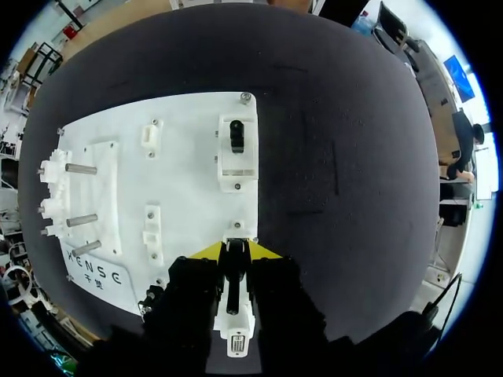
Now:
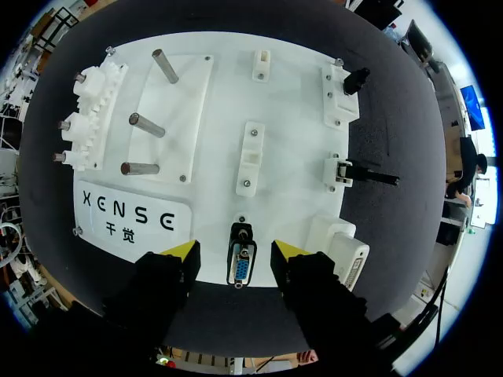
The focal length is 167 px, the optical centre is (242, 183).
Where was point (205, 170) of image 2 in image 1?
[128, 245]
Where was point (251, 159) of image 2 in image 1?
[152, 239]
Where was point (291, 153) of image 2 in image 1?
[188, 228]
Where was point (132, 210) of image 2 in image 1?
[96, 268]
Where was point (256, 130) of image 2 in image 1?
[152, 213]
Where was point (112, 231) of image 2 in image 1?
[89, 280]
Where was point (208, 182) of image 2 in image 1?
[132, 253]
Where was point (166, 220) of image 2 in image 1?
[115, 277]
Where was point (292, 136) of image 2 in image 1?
[186, 211]
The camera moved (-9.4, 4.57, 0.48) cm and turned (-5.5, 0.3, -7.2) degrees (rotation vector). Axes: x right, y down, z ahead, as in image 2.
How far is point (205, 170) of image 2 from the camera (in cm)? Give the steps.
Match in image 1: (128, 245)
Lens distortion: too large to triangulate
Depth by eye ≈ 13.2 cm
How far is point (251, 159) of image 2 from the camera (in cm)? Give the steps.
Match in image 1: (152, 239)
Lens distortion: too large to triangulate
Depth by eye ≈ 12.8 cm
